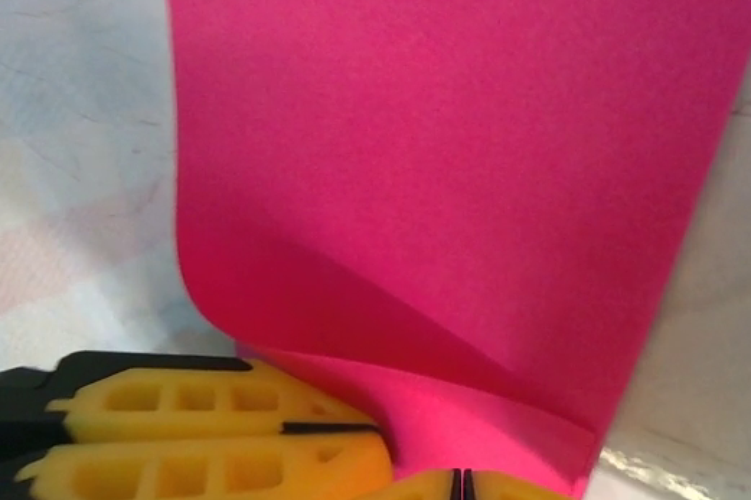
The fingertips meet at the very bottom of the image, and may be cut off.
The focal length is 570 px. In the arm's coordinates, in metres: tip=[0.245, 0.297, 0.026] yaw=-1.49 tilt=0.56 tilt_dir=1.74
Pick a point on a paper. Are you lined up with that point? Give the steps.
Paper: pixel (461, 154)
Going straight down, the gripper lands at: (506, 441)
Error right in the image ≈ -0.009 m
Error up in the image ≈ 0.052 m
Image right, in the arm's axes = (cos(yaw), sin(yaw)) = (cos(-1.49), sin(-1.49)) = (0.081, -0.997)
Image up, in the arm's axes = (-sin(yaw), cos(yaw)) = (0.997, 0.081)
Move = error right · image right + error up · image up = -0.009 · (0.081, -0.997) + 0.052 · (0.997, 0.081) = (0.051, 0.013) m
Goal = tip + move = (0.245, 0.297) + (0.051, 0.013) = (0.296, 0.310) m
Length of the move = √(0.051² + 0.013²) = 0.053 m
Lined up (within 0.02 m)? 0.053 ≥ 0.02, so no
